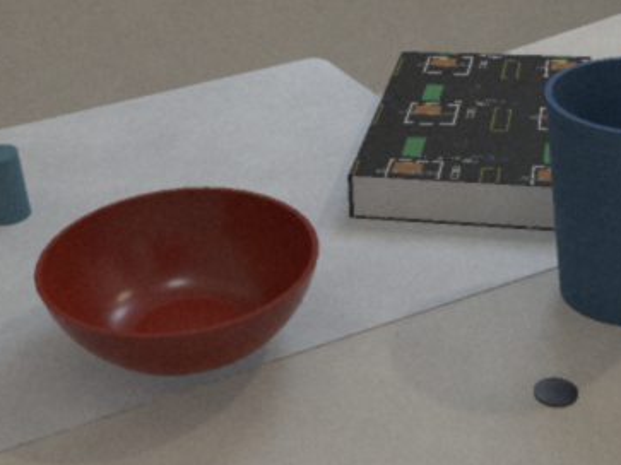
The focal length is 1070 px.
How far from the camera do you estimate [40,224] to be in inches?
24.87

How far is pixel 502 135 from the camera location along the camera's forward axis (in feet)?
2.08

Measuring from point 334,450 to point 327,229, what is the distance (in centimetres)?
18.3

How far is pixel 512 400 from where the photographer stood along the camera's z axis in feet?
1.54

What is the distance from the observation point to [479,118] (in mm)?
656

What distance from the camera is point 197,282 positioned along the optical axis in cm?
55.4

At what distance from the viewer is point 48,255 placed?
51.0 cm

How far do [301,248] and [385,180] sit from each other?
0.329 ft

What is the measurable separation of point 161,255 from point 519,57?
31.4 cm

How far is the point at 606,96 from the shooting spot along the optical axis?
0.53 meters

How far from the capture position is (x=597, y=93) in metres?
0.53

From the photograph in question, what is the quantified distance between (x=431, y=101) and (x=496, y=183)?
0.12m

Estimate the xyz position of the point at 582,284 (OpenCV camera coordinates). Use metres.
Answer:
(0.130, 0.025, 0.512)

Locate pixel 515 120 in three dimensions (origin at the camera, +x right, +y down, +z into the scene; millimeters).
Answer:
(124, -68, 651)
